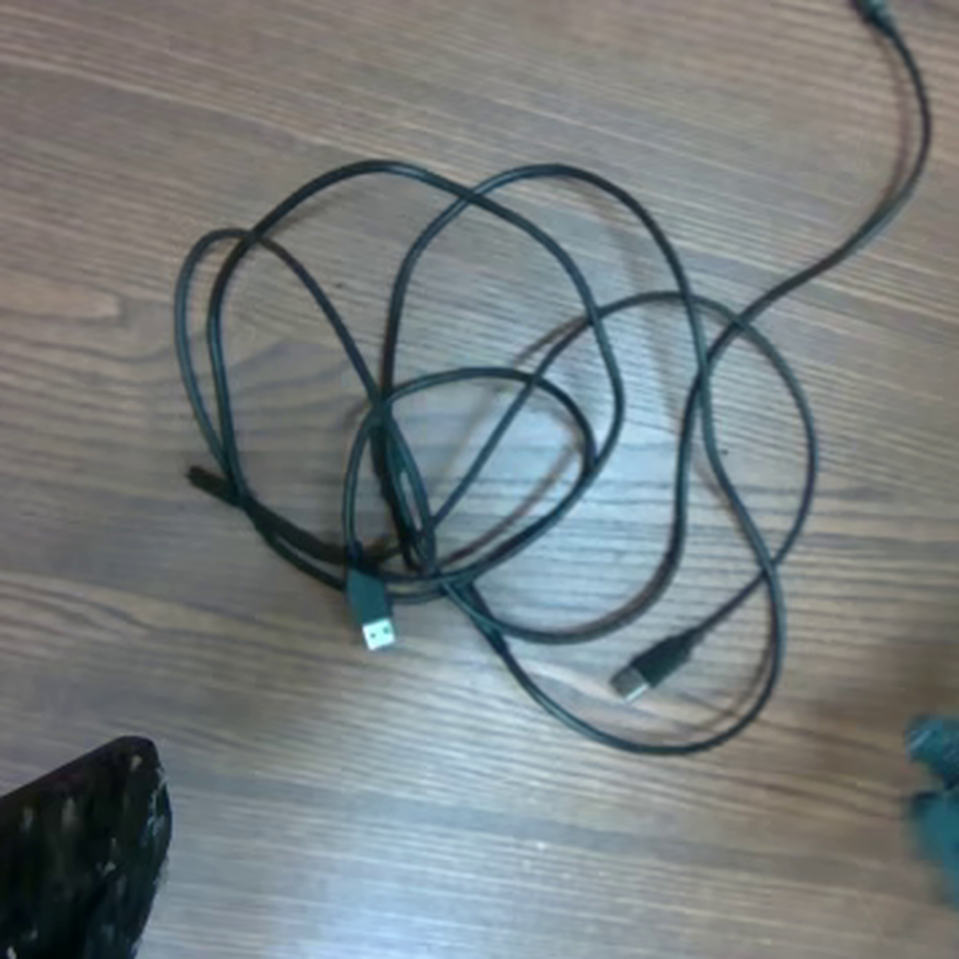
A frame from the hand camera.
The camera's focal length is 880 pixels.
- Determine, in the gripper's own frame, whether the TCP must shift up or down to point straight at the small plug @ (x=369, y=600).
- Shift down.
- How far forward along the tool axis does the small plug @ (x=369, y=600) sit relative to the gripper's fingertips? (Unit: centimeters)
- The small plug @ (x=369, y=600) is 24.3 centimeters ahead.
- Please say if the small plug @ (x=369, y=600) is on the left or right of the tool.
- Going by the photo, left.
